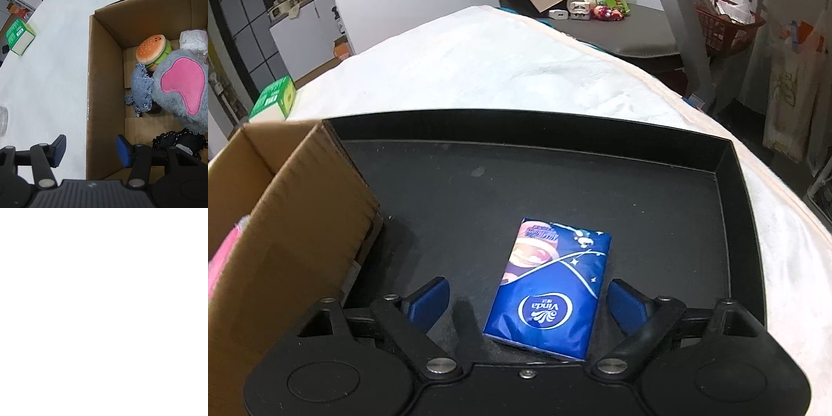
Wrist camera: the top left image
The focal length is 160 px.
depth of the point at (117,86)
Approx. 19 centimeters
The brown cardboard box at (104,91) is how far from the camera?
Approx. 16 centimeters
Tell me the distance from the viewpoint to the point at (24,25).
Approx. 42 centimeters
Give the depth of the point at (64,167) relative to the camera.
Approx. 26 centimeters
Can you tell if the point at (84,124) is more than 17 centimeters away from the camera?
Yes
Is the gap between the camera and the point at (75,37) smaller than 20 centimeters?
No
